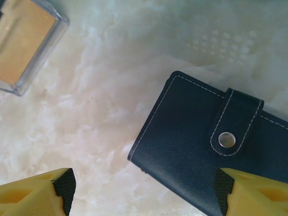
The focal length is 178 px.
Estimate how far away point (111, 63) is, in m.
0.160
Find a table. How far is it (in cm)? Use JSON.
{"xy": [104, 113], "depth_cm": 16.3}
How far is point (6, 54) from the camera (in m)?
0.179
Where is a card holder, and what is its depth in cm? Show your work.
Location: (202, 149)
Opposite edges: (189, 203), (246, 94)
Size in the image = √((246 - 189)² + (203 - 94)²) = 123 px
True size ≈ 8.0 cm
Distance from the camera = focal length · true size / size in the image = 178 · 8.0 / 123 = 11.6 cm
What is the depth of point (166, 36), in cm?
14.1
